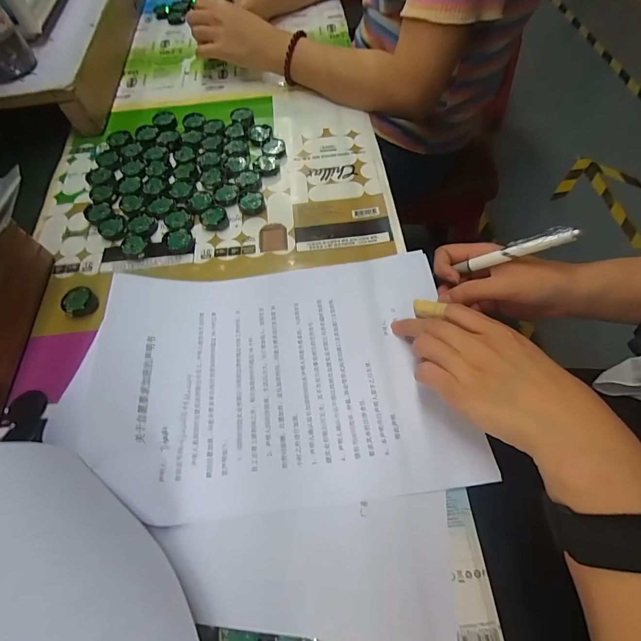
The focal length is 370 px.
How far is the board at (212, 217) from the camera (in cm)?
40.3
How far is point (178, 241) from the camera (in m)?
0.385
